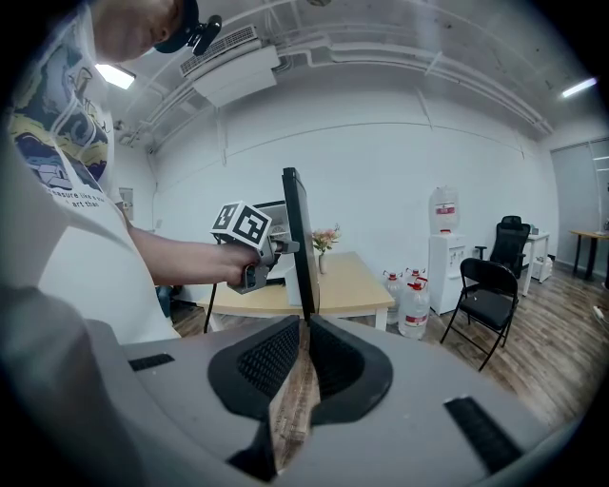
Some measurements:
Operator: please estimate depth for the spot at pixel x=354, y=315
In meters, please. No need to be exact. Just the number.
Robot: 0.53
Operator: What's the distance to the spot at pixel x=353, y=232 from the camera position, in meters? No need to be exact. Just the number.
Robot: 1.44
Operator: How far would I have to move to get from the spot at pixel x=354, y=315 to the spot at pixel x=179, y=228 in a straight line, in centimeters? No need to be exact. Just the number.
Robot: 262
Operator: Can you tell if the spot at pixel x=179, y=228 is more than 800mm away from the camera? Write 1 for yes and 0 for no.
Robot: 1
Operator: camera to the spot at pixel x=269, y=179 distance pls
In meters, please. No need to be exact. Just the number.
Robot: 1.52
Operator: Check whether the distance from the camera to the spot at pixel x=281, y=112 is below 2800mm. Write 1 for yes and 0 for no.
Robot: 1
